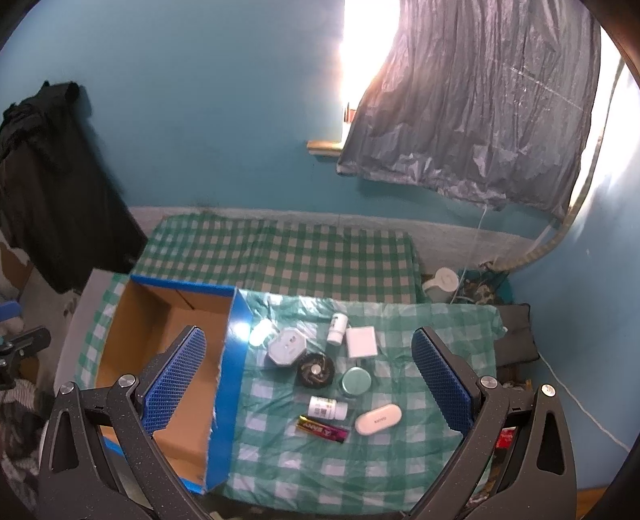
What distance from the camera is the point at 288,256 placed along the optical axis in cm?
91.6

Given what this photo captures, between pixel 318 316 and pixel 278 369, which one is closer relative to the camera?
pixel 278 369

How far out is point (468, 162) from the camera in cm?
59.5

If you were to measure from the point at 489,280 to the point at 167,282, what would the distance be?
142.6 centimetres

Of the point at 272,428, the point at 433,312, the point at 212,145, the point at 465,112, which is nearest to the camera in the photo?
the point at 272,428

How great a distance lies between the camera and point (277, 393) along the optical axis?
359 mm

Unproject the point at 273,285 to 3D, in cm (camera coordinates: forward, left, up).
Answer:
(84.7, 16.0, -8.9)

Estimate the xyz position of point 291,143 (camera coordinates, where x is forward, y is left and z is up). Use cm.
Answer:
(72.7, 9.0, 36.9)

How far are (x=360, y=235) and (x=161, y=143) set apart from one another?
869 millimetres

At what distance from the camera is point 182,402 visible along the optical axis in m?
0.333

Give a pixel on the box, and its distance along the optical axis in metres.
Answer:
[166, 320], 0.420 metres

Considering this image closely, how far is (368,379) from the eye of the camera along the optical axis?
318mm

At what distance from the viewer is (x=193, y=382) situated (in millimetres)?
356

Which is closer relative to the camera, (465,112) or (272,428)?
(272,428)

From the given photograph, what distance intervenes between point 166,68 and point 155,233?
2.455 ft

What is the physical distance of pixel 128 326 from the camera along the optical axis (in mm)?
340

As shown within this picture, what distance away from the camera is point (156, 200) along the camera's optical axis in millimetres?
985

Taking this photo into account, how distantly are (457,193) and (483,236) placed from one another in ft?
1.426
